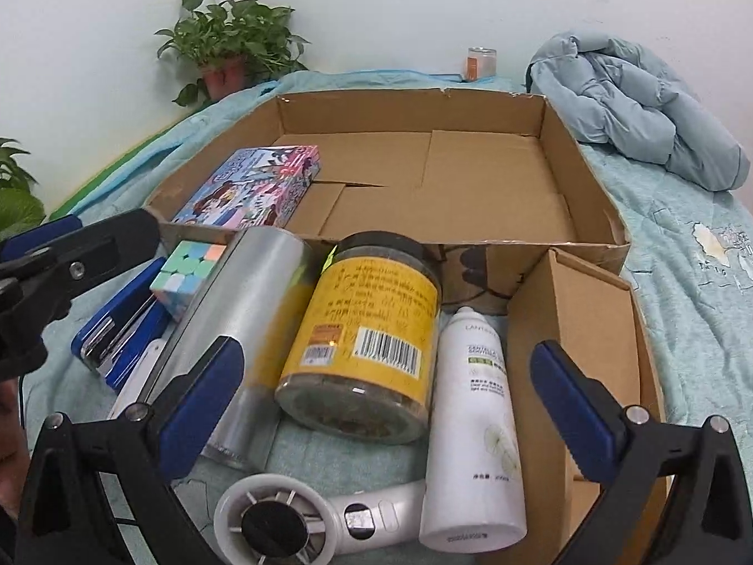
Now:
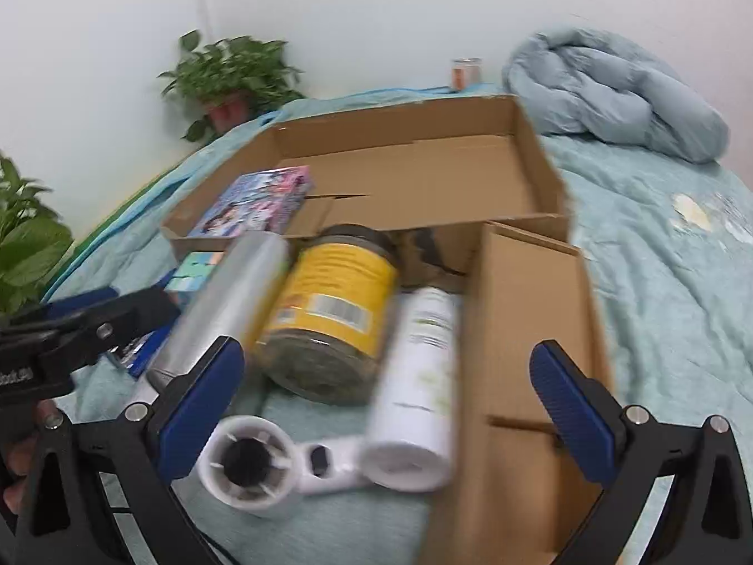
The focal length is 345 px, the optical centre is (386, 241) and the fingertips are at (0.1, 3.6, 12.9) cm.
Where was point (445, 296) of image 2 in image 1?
[487, 321]
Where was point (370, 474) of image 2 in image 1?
[429, 543]
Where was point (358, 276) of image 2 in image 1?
[404, 302]
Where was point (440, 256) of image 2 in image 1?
[486, 278]
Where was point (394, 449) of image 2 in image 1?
[465, 527]
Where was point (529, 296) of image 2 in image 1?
[591, 337]
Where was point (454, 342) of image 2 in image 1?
[507, 383]
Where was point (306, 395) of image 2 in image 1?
[327, 431]
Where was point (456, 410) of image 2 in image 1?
[523, 469]
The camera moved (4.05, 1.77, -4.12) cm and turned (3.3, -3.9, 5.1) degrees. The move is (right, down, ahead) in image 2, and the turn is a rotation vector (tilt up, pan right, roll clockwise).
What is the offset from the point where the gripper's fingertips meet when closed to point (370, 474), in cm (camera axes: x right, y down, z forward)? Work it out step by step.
Same point in image 1: (429, 543)
Lens distortion: too large to triangulate
Depth: about 12.7 cm
Right of the camera: about -0.7 cm
Down from the camera: about 10.3 cm
Offset = (right, down, depth) - fingertips = (-0.7, 10.3, 12.7) - (0.1, 3.6, 12.9) = (-0.8, 6.7, -0.2) cm
Between the fingers? no
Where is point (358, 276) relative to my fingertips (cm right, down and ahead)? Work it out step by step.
Same point in image 1: (404, 302)
Lens distortion: small
With the camera's turn undone = (404, 302) rotated by (-3.3, 3.9, -5.1) degrees = (434, 320)
Shift in x = 434 - 358 = 76 px
Pixels from centre = 434 - 386 = 48 px
Depth = (focal length * move right - pixels from centre * move ahead) / shift = (345 * 4.05 - 48 * (-4.12)) / 76 = (1397.25 - (-197.76)) / 76 = 1595.01 / 76 = 21.0 cm
Right of the camera = (x - centre x) * depth / focal length = (358 - 386) * 21.0 / 345 = -1.7 cm
Down from the camera = (y - centre y) * depth / focal length = (276 - 241) * 21.0 / 345 = 2.1 cm
Offset = (right, down, depth) - fingertips = (-1.7, 2.1, 21.0) - (0.1, 3.6, 12.9) = (-1.8, -1.5, 8.1) cm
Between the fingers? no
